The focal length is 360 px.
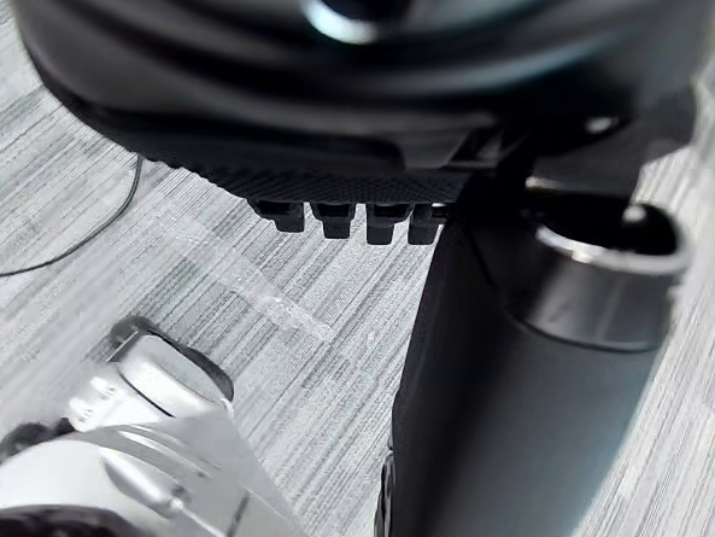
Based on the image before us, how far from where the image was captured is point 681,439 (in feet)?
2.674

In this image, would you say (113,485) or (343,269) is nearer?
(113,485)

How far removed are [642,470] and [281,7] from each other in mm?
1092

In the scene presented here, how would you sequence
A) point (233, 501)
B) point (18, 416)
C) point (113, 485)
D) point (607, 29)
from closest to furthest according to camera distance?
point (607, 29) < point (113, 485) < point (233, 501) < point (18, 416)

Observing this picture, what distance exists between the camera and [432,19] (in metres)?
0.037

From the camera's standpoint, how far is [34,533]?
0.138 metres

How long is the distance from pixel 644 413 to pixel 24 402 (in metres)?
1.173

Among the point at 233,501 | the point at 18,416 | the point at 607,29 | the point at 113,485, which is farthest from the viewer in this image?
the point at 18,416

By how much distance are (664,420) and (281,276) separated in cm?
94.2

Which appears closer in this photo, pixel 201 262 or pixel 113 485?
pixel 113 485

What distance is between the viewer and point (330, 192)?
0.234ft

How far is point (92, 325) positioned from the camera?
1.722 feet

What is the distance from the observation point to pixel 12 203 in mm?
523

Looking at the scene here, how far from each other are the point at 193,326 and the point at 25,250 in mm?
251

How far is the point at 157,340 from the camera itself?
0.520m

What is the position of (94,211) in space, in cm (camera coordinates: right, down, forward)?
(-39.3, -8.4, 54.8)

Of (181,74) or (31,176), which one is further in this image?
(31,176)

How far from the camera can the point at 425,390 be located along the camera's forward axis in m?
0.052

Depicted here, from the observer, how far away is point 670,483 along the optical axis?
0.788 m

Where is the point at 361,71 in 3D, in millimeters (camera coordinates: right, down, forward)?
(0, -21, 40)

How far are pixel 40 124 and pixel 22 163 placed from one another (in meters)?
0.064

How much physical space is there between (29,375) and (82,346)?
7.5cm

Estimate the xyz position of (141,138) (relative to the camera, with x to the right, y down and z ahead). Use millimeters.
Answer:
(-28, -17, 48)
